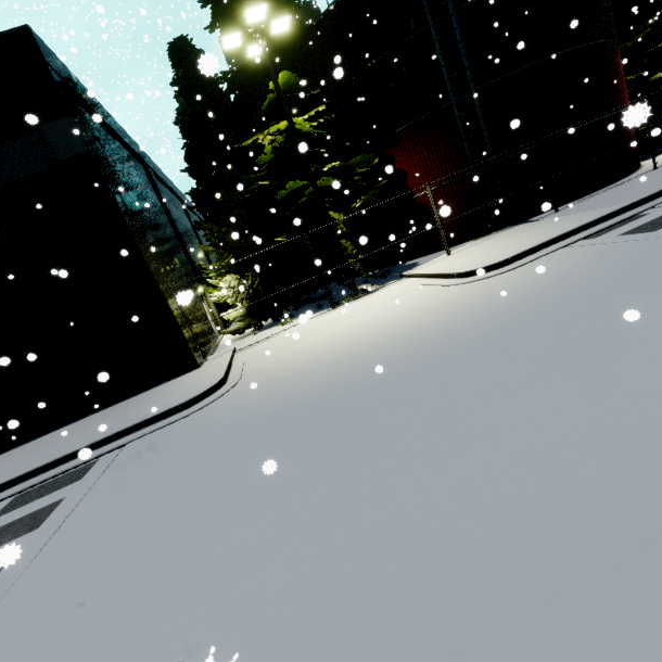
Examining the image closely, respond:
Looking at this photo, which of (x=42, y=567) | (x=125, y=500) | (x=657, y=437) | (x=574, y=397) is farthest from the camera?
(x=125, y=500)

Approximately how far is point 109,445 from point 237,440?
4.37m

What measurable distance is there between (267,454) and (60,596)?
102 inches

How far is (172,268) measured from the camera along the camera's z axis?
1508 cm

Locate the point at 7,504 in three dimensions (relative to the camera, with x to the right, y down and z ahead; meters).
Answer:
(-6.85, 3.66, 7.26)

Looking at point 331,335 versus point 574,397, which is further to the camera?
point 331,335

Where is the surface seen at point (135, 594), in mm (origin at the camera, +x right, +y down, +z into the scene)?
(-1883, 2526, 3318)

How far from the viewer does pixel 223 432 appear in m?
6.34

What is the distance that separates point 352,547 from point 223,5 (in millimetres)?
18532

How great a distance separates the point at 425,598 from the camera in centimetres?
229

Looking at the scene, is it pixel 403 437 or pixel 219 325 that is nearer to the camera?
pixel 403 437

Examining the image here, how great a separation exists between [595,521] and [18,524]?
837 cm

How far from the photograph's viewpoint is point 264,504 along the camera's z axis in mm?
3874

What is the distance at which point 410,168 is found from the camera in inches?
660

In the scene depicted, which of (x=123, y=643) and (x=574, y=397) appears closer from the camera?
(x=123, y=643)

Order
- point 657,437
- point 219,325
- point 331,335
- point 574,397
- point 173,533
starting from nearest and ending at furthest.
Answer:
point 657,437, point 574,397, point 173,533, point 331,335, point 219,325

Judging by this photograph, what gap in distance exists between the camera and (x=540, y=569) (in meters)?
2.20

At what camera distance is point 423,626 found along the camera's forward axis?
7.04 ft

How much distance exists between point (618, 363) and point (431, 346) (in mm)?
2850

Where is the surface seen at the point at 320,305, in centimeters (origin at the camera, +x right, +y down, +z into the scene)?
(-47, -111, 1524)

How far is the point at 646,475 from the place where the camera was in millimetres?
2506

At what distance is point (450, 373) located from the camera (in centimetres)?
508

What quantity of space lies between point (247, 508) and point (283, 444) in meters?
1.20
